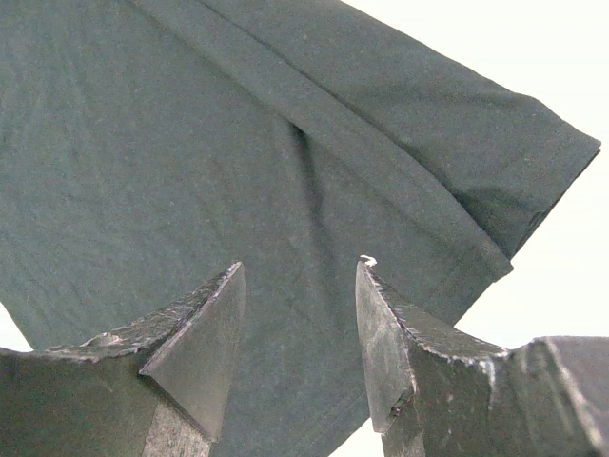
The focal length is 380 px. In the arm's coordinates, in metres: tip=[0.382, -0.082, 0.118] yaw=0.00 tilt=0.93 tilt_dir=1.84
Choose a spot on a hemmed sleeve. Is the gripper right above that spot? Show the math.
Hemmed sleeve: at (475, 143)
Where the gripper would land: (358, 255)
Gap right in the picture ≈ 0.071 m
Gap up in the picture ≈ 0.068 m
Picture right, in the arm's axes = (cos(yaw), sin(yaw)) = (cos(0.00), sin(0.00)) = (1.000, 0.000)
Picture up, in the arm's axes = (-sin(yaw), cos(yaw)) = (0.000, 1.000)
Move = gap right * picture right + gap up * picture up = 0.071 * (1.000, 0.000) + 0.068 * (0.000, 1.000) = (0.071, 0.068) m
New position = tip + move = (0.382, -0.082) + (0.071, 0.068) = (0.453, -0.014) m
Distance to move = sqrt(0.071^2 + 0.068^2) = 0.098 m
Lined up (within 0.02 m)? 0.098 >= 0.02, so no
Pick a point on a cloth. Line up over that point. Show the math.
Cloth: at (190, 143)
Where the gripper would land: (358, 255)
Gap right in the picture ≈ -0.133 m
Gap up in the picture ≈ 0.084 m
Picture right, in the arm's axes = (cos(yaw), sin(yaw)) = (cos(0.00), sin(0.00)) = (1.000, 0.000)
Picture up, in the arm's axes = (-sin(yaw), cos(yaw)) = (0.000, 1.000)
Move = gap right * picture right + gap up * picture up = -0.133 * (1.000, 0.000) + 0.084 * (0.000, 1.000) = (-0.133, 0.084) m
New position = tip + move = (0.382, -0.082) + (-0.133, 0.084) = (0.249, 0.002) m
Distance to move = sqrt((-0.133)^2 + 0.084^2) = 0.157 m
Already lined up (within 0.02 m)? 0.157 >= 0.02, so no
